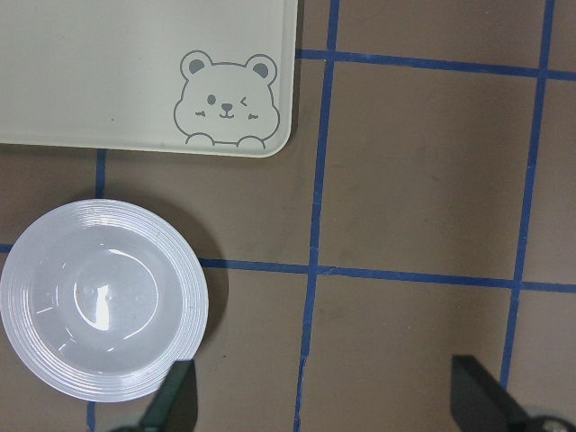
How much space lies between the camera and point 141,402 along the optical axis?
1.615 ft

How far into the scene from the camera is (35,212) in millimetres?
469

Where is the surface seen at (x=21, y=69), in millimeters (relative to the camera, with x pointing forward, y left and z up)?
(450, 291, 158)

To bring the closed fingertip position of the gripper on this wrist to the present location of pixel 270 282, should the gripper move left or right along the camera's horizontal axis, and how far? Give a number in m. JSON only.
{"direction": "left", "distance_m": 0.034}

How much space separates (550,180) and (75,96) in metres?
0.535

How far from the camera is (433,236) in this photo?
0.476 metres

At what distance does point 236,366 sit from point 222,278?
4.18 inches

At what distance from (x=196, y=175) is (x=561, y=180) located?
41.0 cm

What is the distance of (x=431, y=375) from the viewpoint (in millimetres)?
492

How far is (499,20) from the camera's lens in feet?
1.487

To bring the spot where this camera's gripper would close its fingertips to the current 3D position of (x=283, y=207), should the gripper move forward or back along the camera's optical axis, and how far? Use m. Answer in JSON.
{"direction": "forward", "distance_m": 0.311}

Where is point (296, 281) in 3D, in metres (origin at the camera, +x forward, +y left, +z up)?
(0.479, -0.008, -0.075)

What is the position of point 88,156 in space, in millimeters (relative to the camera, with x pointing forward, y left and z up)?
(463, 223, 66)

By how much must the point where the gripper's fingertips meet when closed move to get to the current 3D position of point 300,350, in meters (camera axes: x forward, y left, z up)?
(0.327, 0.000, -0.099)

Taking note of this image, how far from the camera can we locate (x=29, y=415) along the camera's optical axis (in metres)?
0.493

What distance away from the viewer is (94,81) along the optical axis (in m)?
0.453

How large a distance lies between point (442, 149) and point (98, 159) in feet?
1.252

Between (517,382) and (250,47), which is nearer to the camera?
(250,47)

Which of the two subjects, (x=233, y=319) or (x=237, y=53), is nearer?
(x=237, y=53)

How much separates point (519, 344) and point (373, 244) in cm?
21.1

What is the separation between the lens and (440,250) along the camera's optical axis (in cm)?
47.7

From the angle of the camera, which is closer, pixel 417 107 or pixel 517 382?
pixel 417 107

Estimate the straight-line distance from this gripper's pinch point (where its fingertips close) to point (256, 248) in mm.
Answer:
320

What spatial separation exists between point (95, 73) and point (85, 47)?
2.9 centimetres

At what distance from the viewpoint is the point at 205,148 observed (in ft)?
1.515
